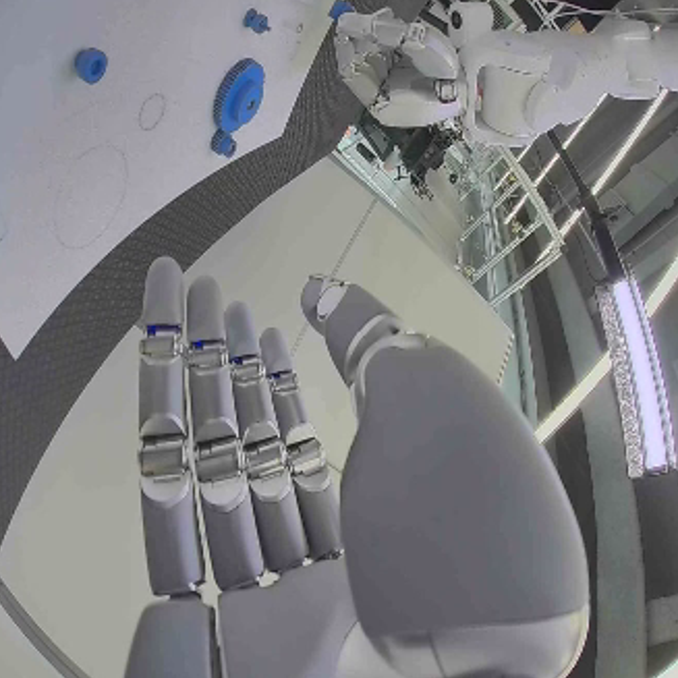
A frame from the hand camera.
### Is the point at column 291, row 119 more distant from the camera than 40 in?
no

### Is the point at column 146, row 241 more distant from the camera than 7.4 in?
yes

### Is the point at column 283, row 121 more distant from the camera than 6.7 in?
yes

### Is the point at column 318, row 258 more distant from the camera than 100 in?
no

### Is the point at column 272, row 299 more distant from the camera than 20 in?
yes

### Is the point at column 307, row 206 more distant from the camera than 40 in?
yes

